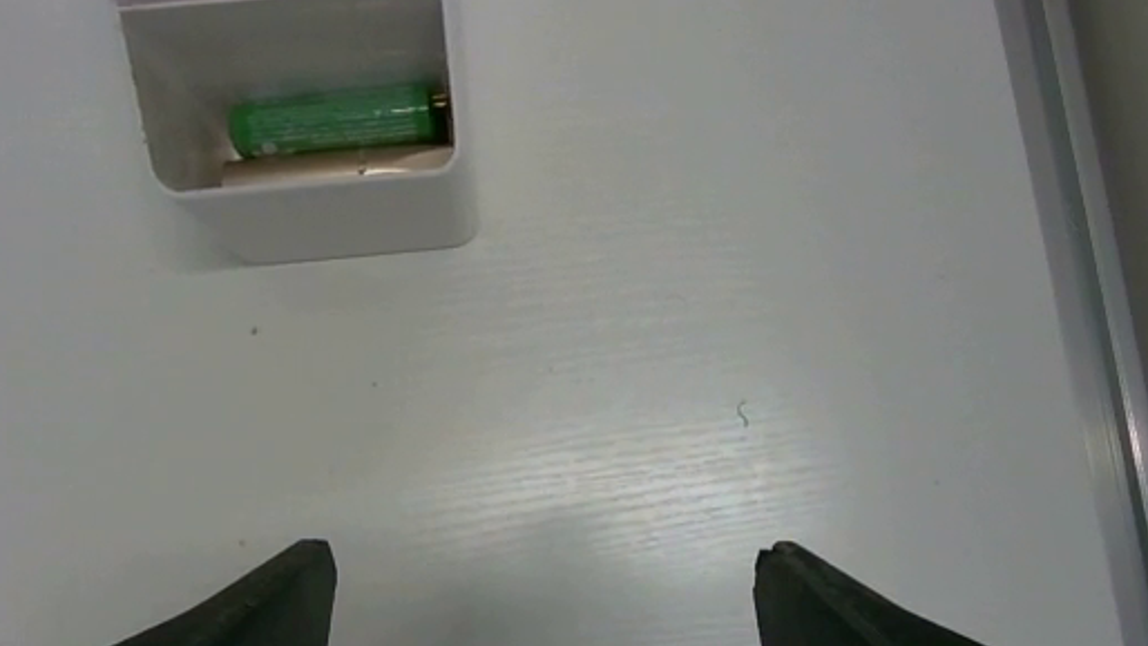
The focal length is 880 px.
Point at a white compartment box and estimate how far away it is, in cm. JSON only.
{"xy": [322, 19], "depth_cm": 25.7}
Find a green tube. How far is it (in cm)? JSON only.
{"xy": [400, 115], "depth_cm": 29.2}
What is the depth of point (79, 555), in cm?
31.7
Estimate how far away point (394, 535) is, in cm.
31.8
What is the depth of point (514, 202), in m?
0.334
